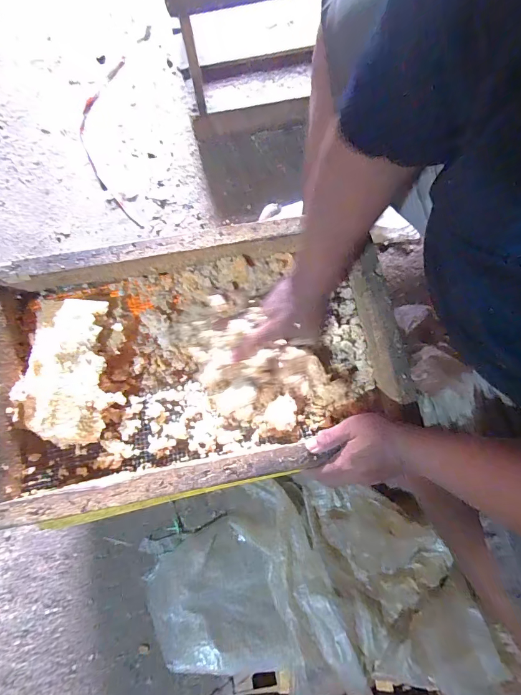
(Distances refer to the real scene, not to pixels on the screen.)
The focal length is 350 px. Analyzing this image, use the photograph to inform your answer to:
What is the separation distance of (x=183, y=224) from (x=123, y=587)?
0.79 m

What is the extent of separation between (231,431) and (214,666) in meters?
0.41

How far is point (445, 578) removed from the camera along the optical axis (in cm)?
61.3

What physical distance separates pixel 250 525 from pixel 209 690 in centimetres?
29.4

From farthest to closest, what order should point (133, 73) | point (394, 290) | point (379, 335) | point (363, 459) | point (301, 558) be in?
1. point (133, 73)
2. point (394, 290)
3. point (301, 558)
4. point (379, 335)
5. point (363, 459)

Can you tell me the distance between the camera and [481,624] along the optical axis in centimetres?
55.1

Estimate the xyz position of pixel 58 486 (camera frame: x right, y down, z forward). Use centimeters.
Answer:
(-29.9, 20.5, 50.9)

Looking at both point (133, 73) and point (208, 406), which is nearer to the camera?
point (208, 406)

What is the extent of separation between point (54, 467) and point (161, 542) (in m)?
0.28

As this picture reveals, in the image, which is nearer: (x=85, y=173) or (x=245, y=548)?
(x=245, y=548)

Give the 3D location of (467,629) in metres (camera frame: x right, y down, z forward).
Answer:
(0.314, 0.429, 0.548)

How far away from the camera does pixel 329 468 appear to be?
466 millimetres

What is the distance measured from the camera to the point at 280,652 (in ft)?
1.94

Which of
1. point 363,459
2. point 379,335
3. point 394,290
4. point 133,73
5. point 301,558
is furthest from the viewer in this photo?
point 133,73

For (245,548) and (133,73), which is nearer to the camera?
(245,548)

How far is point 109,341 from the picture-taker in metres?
0.54

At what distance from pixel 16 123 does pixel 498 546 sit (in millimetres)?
1260

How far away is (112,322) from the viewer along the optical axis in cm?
54.7

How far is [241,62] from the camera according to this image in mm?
834

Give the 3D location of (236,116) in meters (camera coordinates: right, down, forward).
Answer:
(-0.057, -0.535, 0.814)

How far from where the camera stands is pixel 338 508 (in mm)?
636

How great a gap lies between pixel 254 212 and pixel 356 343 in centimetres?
44.9

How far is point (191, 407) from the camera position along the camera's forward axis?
0.56m
